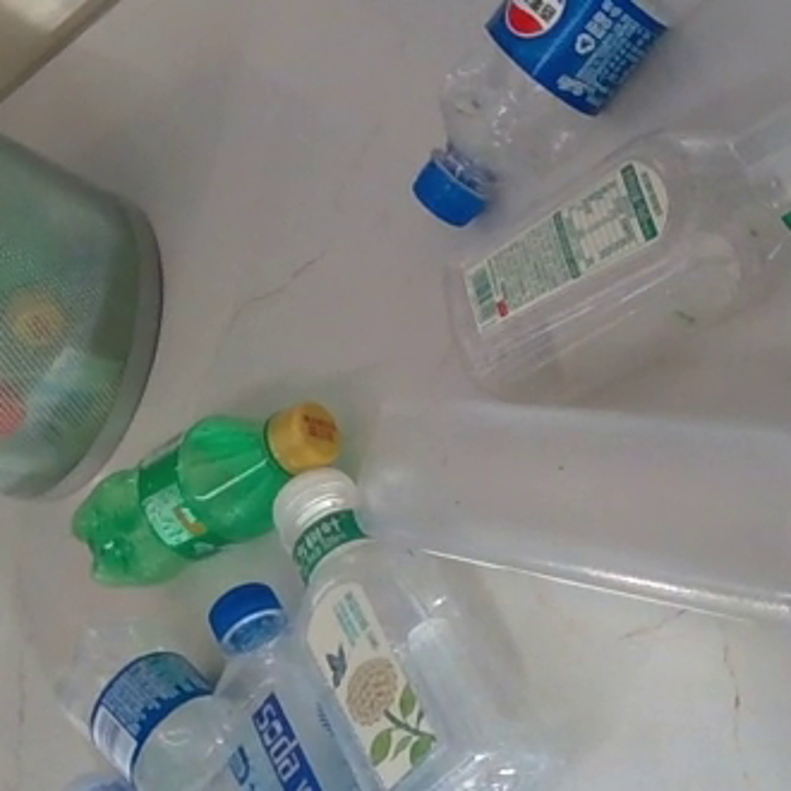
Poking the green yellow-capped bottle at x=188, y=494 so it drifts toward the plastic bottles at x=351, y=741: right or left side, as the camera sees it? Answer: Left.
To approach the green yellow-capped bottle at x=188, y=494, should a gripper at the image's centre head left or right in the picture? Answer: Left.
